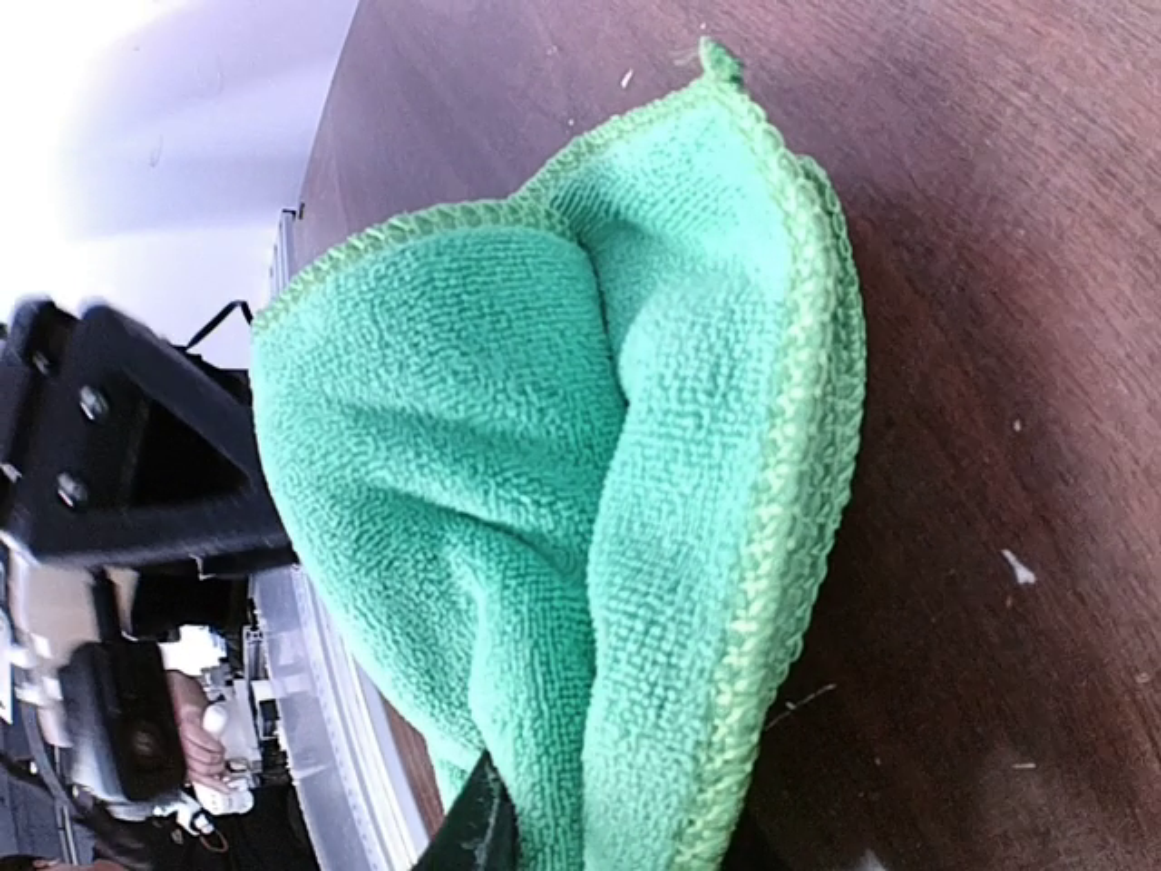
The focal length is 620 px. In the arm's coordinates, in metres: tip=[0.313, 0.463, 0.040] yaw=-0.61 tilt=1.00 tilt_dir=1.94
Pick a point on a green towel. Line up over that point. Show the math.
Green towel: pixel (557, 409)
Going straight down, the gripper lands at: (710, 719)
Gap right in the picture ≈ 0.001 m
Gap up in the picture ≈ 0.058 m
Picture right, in the arm's axes = (cos(yaw), sin(yaw)) = (cos(-0.61), sin(-0.61)) = (0.820, -0.573)
Picture up, in the arm's axes = (-sin(yaw), cos(yaw)) = (0.573, 0.820)
Move = gap right · picture right + gap up · picture up = 0.001 · (0.820, -0.573) + 0.058 · (0.573, 0.820) = (0.034, 0.047) m
Goal = tip + move = (0.313, 0.463) + (0.034, 0.047) = (0.347, 0.510) m
Distance to move = √(0.034² + 0.047²) = 0.058 m
Lined up before the move (within 0.02 m)? 0.058 ≥ 0.02, so no
